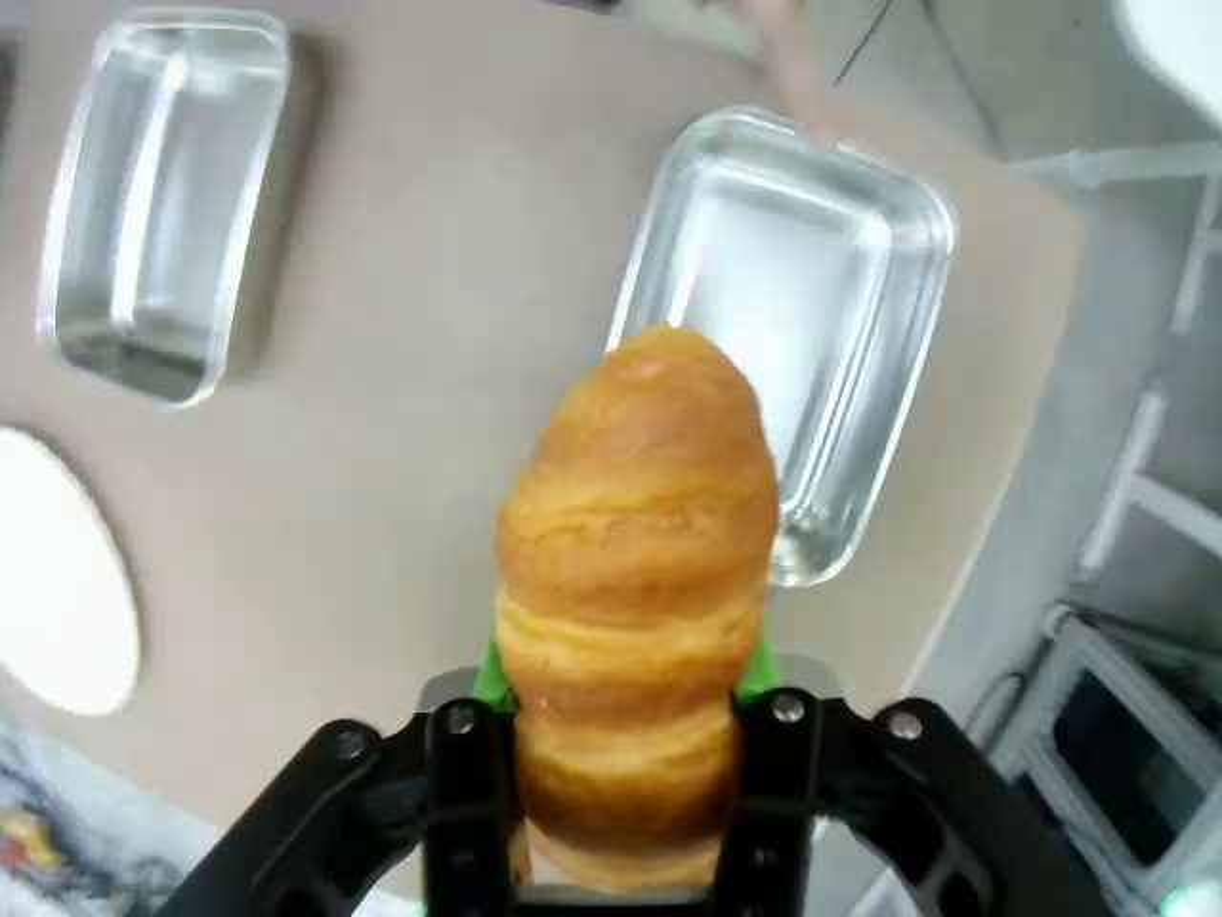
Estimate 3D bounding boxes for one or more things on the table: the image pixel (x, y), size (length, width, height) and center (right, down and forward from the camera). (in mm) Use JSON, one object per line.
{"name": "silver metal tray", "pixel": [159, 260], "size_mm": [194, 140, 56], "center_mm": [-220, -130, 286]}

